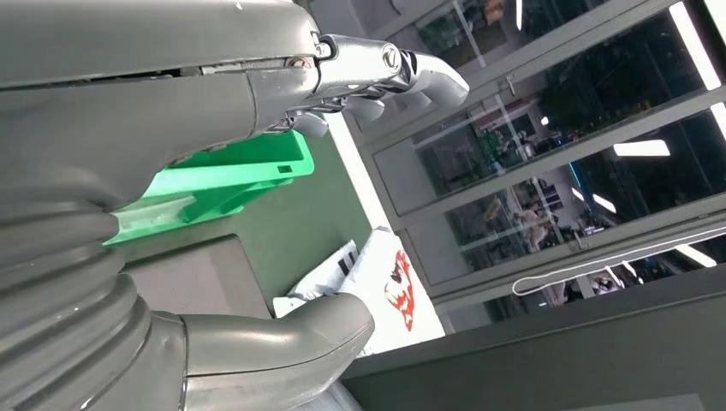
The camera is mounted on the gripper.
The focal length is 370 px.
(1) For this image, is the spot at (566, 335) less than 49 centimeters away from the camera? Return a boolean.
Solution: True
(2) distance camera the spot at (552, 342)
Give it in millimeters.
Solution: About 215 millimeters.
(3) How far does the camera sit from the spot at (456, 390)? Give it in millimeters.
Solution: About 242 millimeters.
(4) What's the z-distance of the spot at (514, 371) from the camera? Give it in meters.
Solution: About 0.226 meters.
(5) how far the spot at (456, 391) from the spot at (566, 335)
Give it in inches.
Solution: About 3.1 inches.
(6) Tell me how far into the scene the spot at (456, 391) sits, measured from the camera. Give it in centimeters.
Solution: About 24.2 centimeters.
